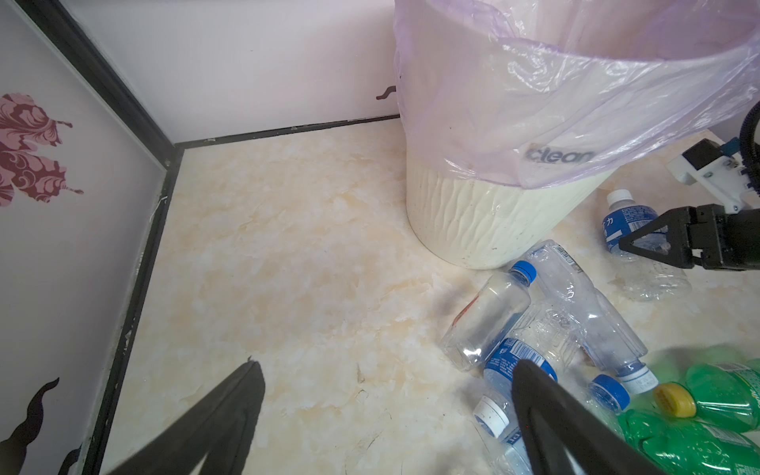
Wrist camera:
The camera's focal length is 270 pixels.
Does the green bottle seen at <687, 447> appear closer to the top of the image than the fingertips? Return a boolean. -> False.
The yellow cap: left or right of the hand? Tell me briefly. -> My answer: right.
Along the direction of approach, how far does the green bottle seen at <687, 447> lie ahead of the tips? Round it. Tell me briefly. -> 7 cm ahead.
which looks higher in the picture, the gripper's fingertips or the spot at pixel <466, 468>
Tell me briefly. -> In the picture, the gripper's fingertips appear higher than the spot at pixel <466, 468>.
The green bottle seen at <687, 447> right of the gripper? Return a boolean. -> true
